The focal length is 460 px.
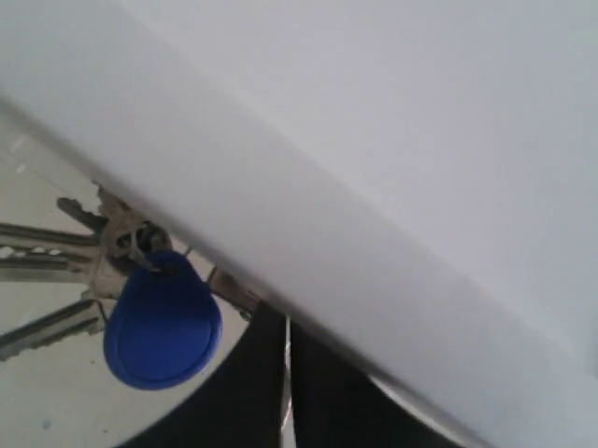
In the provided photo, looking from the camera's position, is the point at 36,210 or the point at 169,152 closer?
the point at 169,152

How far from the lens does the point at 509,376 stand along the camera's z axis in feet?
0.226

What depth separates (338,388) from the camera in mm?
76

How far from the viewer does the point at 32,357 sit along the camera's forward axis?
25.4 cm

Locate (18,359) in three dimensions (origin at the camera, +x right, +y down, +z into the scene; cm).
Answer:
(-15.2, 8.5, 25.2)

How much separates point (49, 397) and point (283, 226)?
0.256m

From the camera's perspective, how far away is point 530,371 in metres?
0.070

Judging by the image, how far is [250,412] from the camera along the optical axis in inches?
2.66

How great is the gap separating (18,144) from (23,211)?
4.0 centimetres

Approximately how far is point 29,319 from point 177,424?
235 mm

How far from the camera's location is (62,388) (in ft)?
0.839

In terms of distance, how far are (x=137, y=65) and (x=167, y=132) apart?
10 millimetres

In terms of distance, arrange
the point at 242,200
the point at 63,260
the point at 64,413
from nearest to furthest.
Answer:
the point at 242,200 < the point at 63,260 < the point at 64,413

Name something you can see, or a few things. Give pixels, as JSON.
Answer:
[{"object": "round blue fob", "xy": [163, 329]}]

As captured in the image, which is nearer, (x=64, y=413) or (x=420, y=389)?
(x=420, y=389)

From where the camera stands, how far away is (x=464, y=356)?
0.223 ft

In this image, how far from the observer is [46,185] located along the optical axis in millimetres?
270

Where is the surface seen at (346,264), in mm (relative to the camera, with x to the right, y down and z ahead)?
(7, 8, 63)
